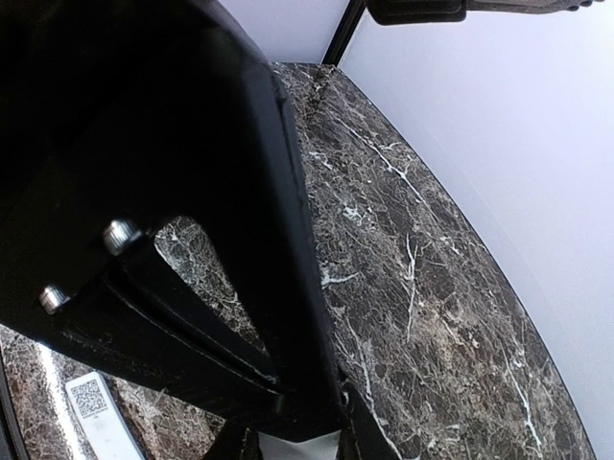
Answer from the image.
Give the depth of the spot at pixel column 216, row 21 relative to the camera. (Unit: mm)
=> 28 mm
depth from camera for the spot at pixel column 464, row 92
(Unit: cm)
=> 52.5 cm
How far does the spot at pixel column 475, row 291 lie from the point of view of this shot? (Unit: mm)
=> 462 mm
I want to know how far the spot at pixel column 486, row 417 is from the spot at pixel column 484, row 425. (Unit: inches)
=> 0.5 in
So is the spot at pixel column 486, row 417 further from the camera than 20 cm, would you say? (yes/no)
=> yes
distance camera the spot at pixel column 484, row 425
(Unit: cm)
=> 33.5 cm
